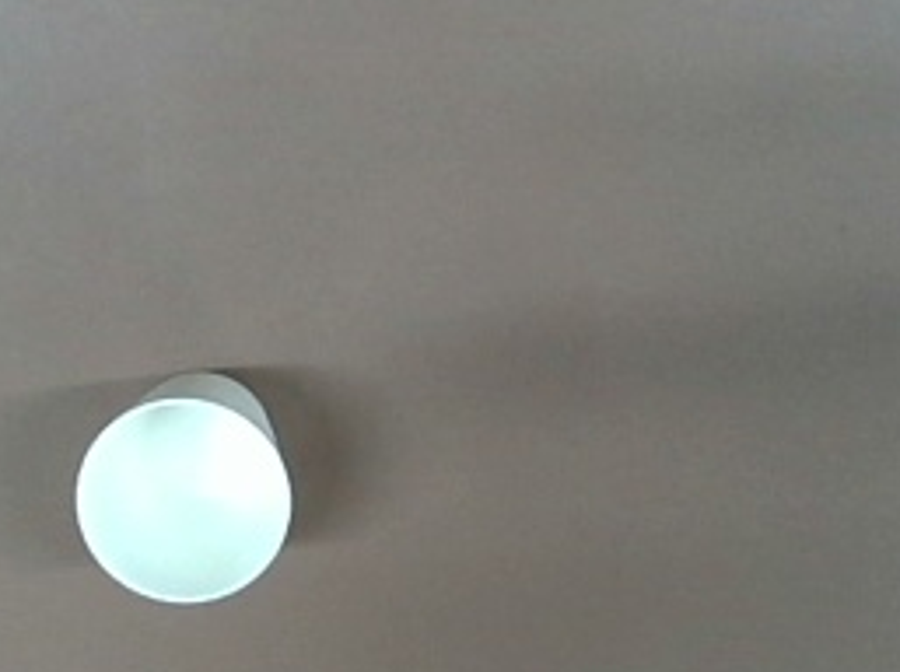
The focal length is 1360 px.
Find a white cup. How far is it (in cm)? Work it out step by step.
Location: (180, 484)
Edges: (111, 573), (267, 417)
Span in pixels = √((267 − 111)² + (573 − 417)²) = 221 px
Actual span ≈ 8.1 cm
Distance from the camera = focal length × actual span ÷ span in pixels = 1360 × 8.1 ÷ 221 = 49.8 cm
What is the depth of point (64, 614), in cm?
58.2
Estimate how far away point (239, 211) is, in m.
0.553
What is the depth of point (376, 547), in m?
0.578
